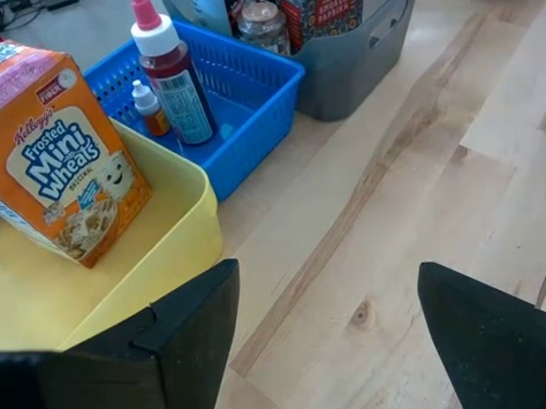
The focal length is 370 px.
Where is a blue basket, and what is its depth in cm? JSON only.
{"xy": [250, 78], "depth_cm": 29.8}
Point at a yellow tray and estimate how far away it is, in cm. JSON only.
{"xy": [37, 301], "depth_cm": 24.6}
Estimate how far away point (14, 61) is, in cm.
17.8
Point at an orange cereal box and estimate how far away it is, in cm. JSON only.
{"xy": [24, 145], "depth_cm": 18.3}
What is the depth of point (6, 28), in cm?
212.2
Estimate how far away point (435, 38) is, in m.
0.357
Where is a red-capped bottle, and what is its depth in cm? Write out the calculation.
Pixel: (166, 61)
Edge pixels: (149, 78), (192, 62)
Size in the image = √((192 - 149)² + (78 - 62)²) = 46 px
Physical size ≈ 3.2 cm
Depth = focal length · physical size / size in the image = 370 · 3.2 / 46 = 25.7 cm
